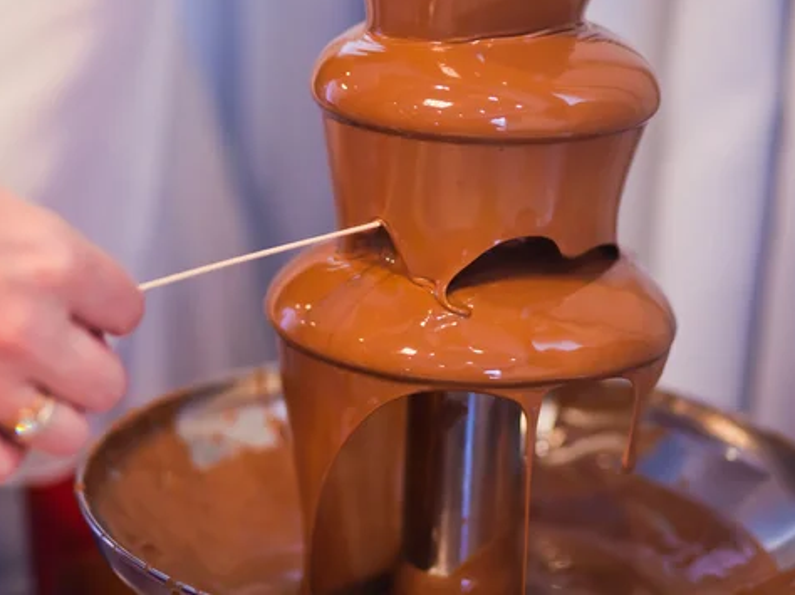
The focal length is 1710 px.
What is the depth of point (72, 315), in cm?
73.7
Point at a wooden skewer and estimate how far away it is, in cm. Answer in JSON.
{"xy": [255, 255], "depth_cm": 71.7}
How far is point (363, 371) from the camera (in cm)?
68.5
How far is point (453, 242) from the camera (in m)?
0.689
